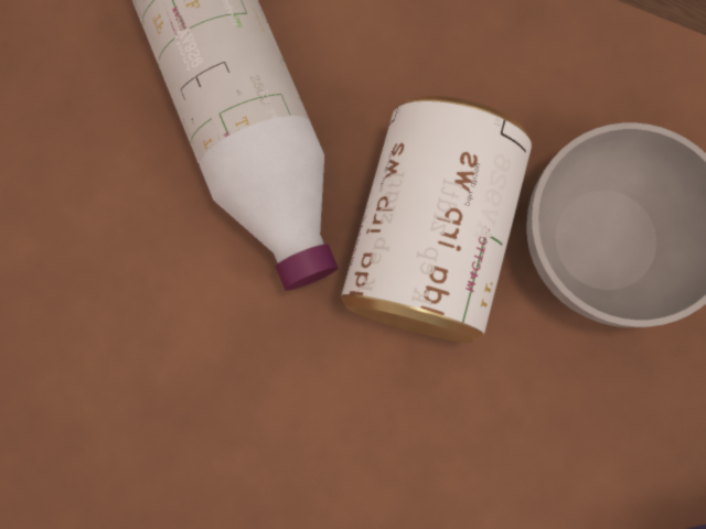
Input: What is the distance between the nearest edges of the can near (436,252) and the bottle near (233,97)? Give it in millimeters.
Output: 6 millimetres
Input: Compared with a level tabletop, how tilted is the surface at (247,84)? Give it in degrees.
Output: 14 degrees
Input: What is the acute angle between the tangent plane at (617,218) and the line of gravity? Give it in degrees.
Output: 90 degrees
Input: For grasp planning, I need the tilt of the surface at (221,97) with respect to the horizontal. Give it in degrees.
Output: 13 degrees
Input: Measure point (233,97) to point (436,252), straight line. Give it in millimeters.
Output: 127 millimetres
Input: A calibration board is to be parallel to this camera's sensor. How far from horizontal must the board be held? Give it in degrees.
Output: 9 degrees
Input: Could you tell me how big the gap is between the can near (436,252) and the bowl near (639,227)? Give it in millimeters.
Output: 7 millimetres
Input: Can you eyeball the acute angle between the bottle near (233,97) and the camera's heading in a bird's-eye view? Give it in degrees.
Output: 26 degrees
